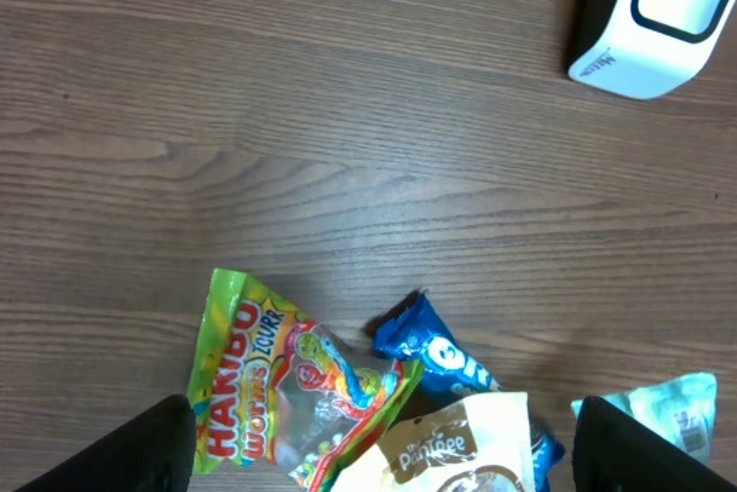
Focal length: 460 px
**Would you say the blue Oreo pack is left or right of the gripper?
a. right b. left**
a

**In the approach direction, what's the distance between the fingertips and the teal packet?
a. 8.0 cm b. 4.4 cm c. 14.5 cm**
c

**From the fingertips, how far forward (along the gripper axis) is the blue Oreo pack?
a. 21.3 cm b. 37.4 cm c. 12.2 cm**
a

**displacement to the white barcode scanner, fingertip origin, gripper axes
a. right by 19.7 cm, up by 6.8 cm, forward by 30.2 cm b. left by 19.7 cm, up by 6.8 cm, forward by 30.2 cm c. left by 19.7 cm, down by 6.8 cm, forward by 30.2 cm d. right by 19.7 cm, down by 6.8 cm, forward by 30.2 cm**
a

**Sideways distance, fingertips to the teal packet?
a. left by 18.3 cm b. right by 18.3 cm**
b

